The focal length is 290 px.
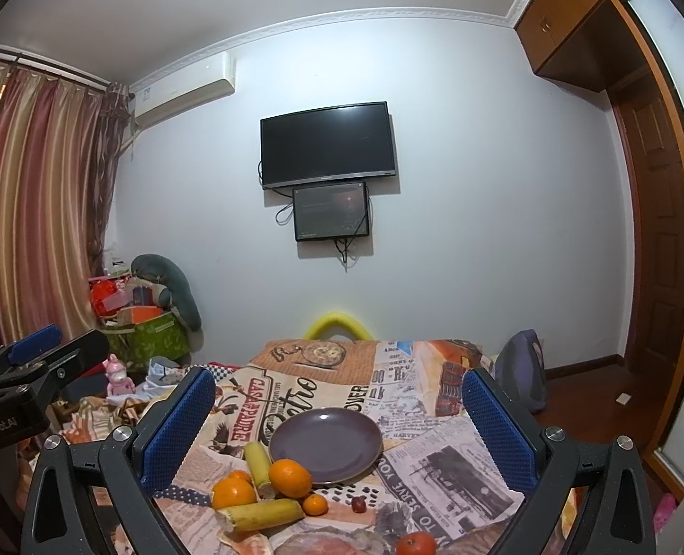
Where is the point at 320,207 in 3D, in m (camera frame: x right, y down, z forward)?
(-0.111, -0.357, 1.471)

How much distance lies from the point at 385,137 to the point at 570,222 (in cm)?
121.9

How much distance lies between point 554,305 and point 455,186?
942mm

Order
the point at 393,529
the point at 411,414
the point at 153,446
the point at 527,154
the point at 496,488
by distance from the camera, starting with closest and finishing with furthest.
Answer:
1. the point at 153,446
2. the point at 393,529
3. the point at 496,488
4. the point at 411,414
5. the point at 527,154

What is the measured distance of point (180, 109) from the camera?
1.584 m

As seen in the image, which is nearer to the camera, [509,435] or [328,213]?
[509,435]

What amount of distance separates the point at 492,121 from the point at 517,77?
461mm

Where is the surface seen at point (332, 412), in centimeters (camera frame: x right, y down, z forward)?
(-1.9, 25.9, 52.1)

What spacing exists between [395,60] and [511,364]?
185.6 cm

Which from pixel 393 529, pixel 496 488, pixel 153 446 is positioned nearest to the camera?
pixel 153 446

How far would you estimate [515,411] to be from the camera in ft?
0.254

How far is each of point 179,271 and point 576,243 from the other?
2448 mm

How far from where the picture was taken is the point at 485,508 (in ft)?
0.884

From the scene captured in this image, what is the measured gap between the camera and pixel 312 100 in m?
1.481

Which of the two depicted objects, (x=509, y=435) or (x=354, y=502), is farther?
(x=354, y=502)

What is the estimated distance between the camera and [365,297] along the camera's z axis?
5.167 feet

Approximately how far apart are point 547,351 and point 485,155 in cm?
124.6

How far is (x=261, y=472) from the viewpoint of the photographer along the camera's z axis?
34.9 centimetres

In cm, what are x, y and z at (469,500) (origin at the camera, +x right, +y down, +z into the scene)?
(18.1, 30.9, 29.2)

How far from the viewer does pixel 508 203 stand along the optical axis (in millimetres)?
1407

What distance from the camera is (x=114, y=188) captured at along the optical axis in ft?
5.638

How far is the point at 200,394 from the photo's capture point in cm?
9.4

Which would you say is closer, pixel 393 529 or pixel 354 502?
pixel 393 529
